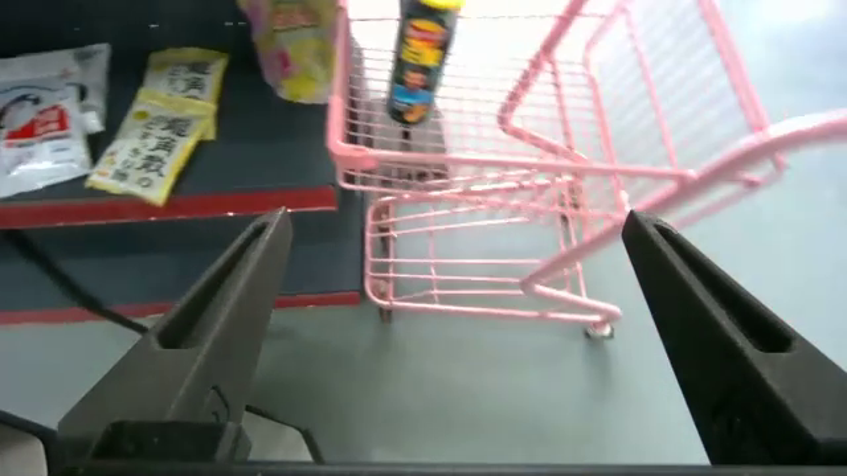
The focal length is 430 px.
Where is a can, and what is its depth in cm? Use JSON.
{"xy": [433, 37], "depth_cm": 48.2}
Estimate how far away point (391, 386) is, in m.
1.075
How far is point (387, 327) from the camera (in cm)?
111.9
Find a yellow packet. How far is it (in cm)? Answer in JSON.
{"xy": [166, 120], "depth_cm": 69.6}
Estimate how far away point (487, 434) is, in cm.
105.4
